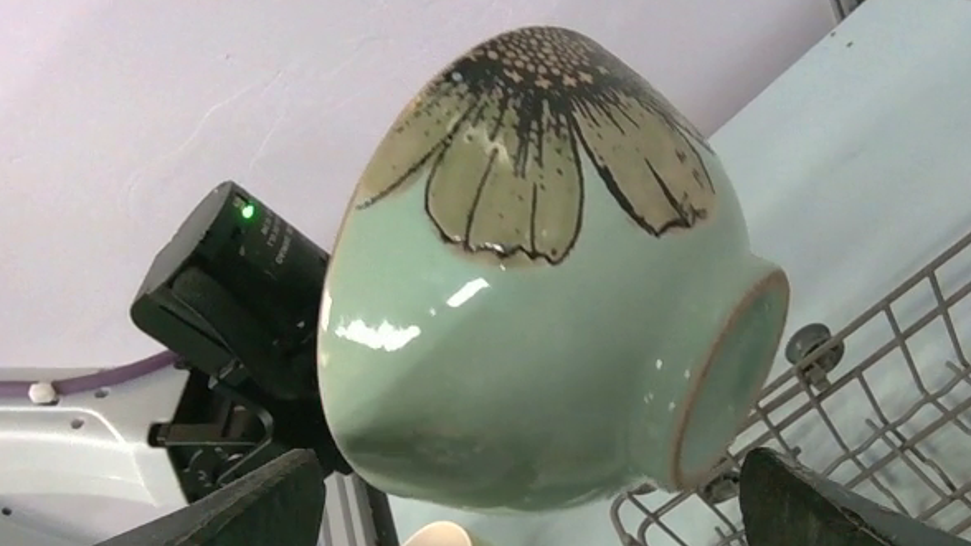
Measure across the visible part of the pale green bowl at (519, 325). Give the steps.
Real size ≈ 9.8 cm
Edges: (480, 509), (635, 74)
Size in the image = √((635 - 480)² + (509 - 74)²) = 462 px
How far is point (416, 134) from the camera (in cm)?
13.2
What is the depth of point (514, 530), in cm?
59.1
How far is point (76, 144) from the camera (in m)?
0.591
